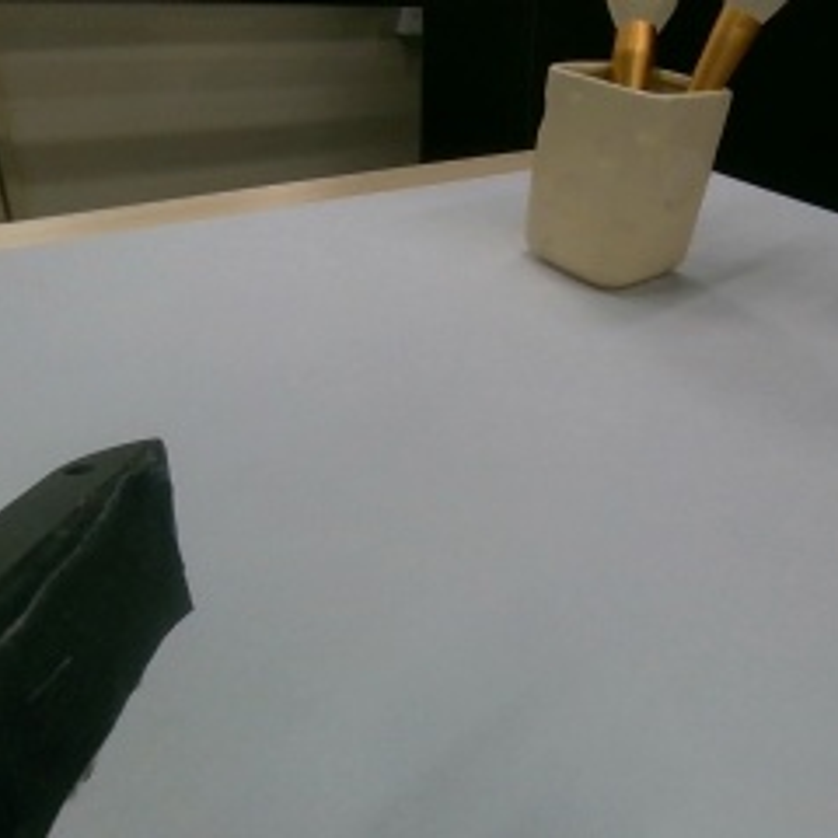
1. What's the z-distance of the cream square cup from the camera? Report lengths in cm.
38.9 centimetres
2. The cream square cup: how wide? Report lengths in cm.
9.7 centimetres
